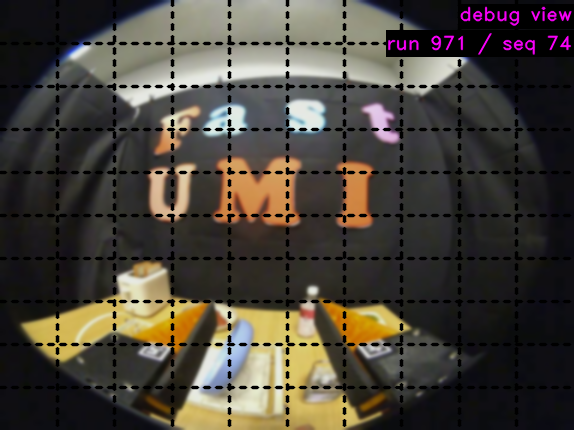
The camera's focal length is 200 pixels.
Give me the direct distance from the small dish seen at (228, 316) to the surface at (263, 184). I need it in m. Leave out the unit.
0.551
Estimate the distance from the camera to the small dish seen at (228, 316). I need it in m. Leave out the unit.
0.534
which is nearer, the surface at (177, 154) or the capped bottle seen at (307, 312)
capped bottle seen at (307, 312)
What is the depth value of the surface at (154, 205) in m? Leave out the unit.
0.733
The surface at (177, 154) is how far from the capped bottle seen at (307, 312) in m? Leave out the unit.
0.862
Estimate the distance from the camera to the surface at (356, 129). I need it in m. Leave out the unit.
0.735
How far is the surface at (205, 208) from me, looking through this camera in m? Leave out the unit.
0.722
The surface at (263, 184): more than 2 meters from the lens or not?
no
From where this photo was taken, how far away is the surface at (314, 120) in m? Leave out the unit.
0.739
